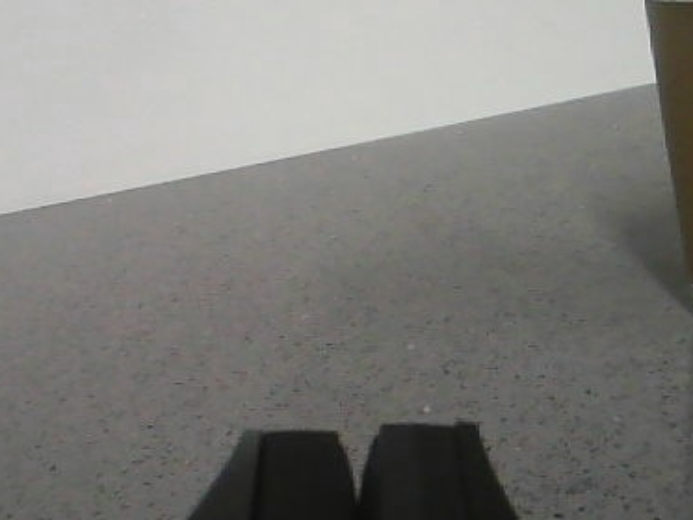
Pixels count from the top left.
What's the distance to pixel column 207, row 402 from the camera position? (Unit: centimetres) ~38.5 centimetres
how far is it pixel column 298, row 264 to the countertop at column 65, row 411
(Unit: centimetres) ~15.4 centimetres
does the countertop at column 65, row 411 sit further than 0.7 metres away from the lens No
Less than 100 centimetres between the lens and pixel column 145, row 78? Yes
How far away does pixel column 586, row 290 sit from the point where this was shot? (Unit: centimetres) ~41.2 centimetres
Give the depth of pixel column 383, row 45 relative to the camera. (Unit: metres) ~0.675 metres
